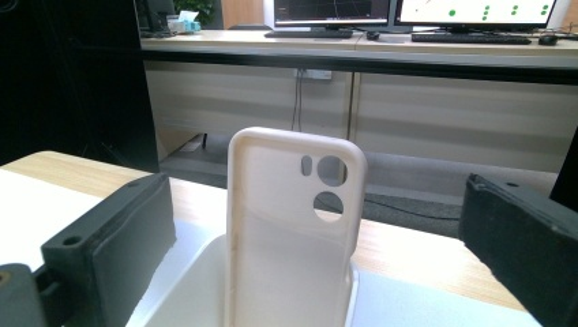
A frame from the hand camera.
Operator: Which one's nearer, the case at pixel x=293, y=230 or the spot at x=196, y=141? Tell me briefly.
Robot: The case at pixel x=293, y=230 is the nearer one.
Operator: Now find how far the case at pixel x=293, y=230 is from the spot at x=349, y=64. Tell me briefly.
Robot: Somewhere around 0.83 metres.
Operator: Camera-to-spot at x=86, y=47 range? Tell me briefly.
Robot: Around 1.23 metres.
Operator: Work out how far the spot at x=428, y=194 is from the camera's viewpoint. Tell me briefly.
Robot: The depth is 1.57 metres.
